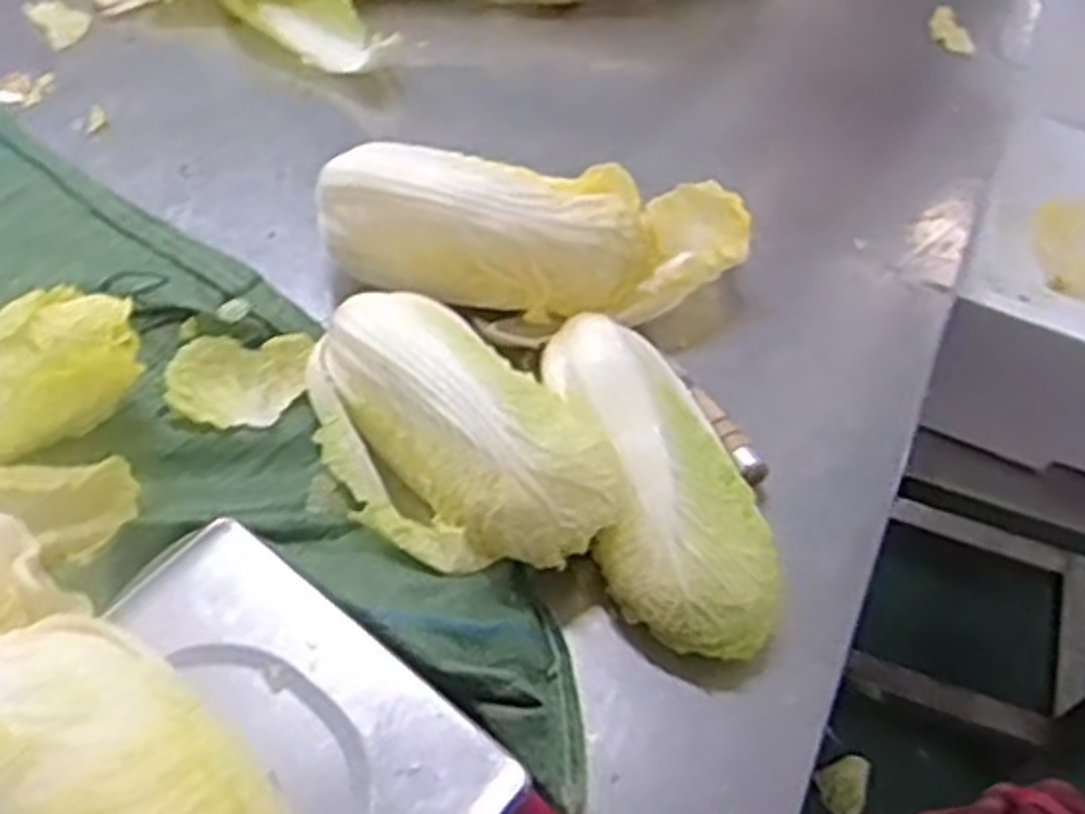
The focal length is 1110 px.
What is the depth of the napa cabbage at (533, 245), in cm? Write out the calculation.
Endpoints: (316, 213), (748, 256)
Real size ≈ 31.9 cm
Size in pixels = √((748 − 316)² + (256 − 213)²) = 434 px
Distance from the camera = focal length × real size ÷ size in pixels = 1110 × 31.9 ÷ 434 = 81.6 cm
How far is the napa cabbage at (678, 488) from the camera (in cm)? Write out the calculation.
Endpoints: (592, 314), (737, 663)
Real size ≈ 24.6 cm
Size in pixels = √((737 − 592)² + (663 − 314)²) = 378 px
Distance from the camera = focal length × real size ÷ size in pixels = 1110 × 24.6 ÷ 378 = 72.2 cm
